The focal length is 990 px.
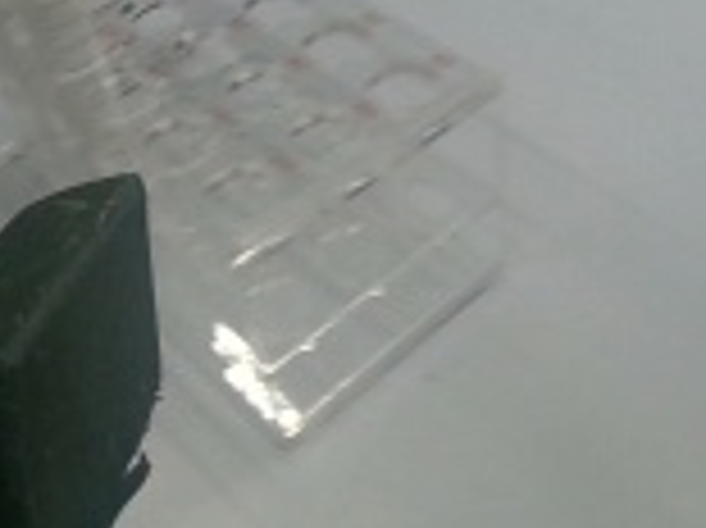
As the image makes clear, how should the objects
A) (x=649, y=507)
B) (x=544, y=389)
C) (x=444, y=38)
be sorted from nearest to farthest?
1. (x=649, y=507)
2. (x=544, y=389)
3. (x=444, y=38)

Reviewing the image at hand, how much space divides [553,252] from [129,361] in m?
0.21

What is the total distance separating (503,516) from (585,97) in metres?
0.15

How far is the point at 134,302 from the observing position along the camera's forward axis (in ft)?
0.31

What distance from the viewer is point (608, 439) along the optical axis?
0.24m

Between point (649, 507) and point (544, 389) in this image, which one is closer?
point (649, 507)

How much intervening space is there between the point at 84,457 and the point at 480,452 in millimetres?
174

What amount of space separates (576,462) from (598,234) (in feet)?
0.25

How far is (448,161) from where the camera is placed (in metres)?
0.31

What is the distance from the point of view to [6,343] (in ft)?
0.24

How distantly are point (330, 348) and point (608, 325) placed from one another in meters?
0.07

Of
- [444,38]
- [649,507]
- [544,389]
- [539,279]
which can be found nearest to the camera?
[649,507]

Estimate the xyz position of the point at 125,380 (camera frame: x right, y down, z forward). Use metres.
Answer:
(-0.021, 0.011, 0.093)

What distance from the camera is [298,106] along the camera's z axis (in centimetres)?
23.0

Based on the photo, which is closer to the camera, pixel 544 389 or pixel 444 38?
pixel 544 389

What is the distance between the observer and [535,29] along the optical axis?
1.145ft

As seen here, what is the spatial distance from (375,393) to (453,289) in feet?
0.13

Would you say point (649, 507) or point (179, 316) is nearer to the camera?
point (649, 507)

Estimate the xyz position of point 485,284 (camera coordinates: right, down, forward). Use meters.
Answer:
(0.037, 0.006, 0.277)

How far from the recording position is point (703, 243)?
0.28 meters

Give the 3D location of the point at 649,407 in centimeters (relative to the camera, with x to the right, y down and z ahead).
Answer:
(7.5, 3.6, 24.8)

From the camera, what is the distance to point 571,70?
0.33m

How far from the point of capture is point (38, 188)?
1.057ft
